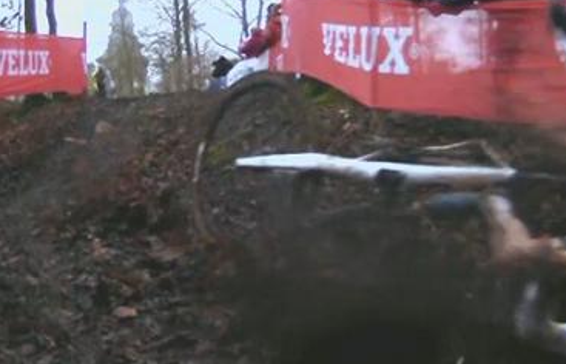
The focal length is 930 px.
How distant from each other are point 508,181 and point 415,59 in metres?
4.13

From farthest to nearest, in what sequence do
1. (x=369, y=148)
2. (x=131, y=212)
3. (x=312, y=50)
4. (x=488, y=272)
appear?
(x=312, y=50) > (x=131, y=212) > (x=369, y=148) > (x=488, y=272)

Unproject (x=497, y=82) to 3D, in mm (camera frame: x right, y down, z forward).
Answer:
(1765, -822, 7743)

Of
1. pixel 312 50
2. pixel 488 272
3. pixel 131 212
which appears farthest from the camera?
pixel 312 50

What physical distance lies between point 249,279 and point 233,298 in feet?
0.71

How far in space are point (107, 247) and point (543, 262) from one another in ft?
11.1

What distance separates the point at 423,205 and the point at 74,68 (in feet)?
53.9

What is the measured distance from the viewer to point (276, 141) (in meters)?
5.87

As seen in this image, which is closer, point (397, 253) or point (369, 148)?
point (397, 253)

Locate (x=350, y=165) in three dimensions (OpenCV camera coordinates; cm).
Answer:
(34, -8, 477)

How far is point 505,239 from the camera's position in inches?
155

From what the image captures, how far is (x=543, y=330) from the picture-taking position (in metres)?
4.05

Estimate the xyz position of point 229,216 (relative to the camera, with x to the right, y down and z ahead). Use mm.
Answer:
(-336, 214, 5796)

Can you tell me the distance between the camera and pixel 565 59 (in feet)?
23.6

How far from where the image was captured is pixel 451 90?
25.8ft

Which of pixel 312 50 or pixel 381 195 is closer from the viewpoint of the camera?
pixel 381 195

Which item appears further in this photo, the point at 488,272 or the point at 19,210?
the point at 19,210

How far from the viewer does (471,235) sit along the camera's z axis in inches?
185

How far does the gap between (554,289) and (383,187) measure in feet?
3.22

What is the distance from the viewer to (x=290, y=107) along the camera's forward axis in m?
5.77

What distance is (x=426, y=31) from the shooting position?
8.16 metres

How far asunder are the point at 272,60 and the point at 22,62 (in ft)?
17.1

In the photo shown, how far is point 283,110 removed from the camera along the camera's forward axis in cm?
582
